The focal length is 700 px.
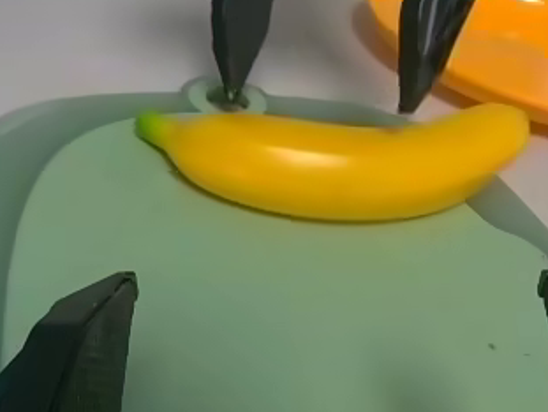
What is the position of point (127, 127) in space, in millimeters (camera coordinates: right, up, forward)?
(-58, 31, 279)

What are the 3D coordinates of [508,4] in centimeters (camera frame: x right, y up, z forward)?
(15.1, 13.0, 45.4)

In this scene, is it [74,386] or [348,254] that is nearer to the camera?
[74,386]

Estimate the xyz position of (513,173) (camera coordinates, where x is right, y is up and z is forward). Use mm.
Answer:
(108, 14, 313)

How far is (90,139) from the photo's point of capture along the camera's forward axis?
10.56 inches

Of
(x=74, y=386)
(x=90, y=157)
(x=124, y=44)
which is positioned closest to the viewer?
(x=74, y=386)

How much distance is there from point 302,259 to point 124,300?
123 millimetres

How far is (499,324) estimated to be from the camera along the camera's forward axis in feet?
0.756

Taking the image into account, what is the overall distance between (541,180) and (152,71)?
7.27 inches

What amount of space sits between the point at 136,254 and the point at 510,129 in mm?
156

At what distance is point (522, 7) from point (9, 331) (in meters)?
0.388

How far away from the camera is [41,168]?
0.827 feet

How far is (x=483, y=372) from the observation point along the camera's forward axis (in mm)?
212

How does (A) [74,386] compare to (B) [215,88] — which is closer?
(A) [74,386]

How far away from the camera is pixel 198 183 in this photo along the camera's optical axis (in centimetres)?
25.1

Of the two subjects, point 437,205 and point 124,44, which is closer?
point 437,205

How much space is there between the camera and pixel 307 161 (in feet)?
0.799

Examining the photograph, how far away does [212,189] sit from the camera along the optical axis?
9.78 inches

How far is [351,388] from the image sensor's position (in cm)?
19.8

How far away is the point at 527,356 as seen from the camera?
221mm

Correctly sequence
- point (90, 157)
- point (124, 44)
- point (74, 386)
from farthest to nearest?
point (124, 44), point (90, 157), point (74, 386)

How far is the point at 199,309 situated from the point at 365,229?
76 mm

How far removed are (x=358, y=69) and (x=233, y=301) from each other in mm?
190
